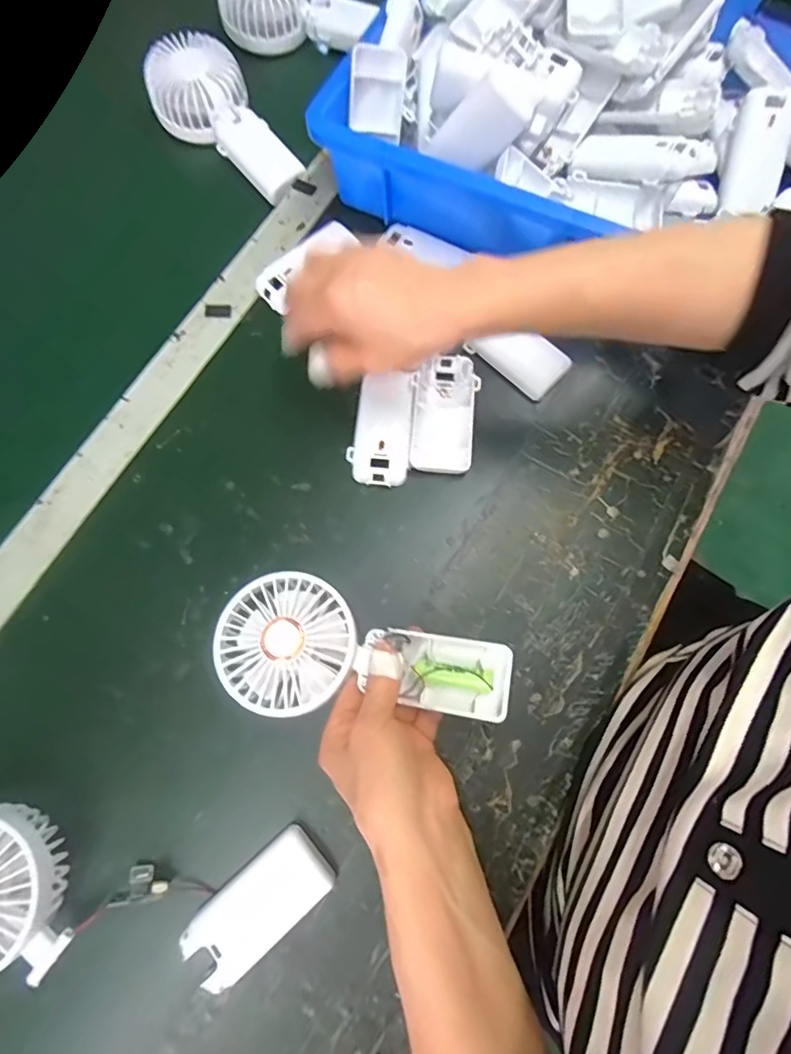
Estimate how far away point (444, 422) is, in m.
0.39
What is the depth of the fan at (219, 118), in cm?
47.9
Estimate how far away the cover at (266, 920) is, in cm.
31.6
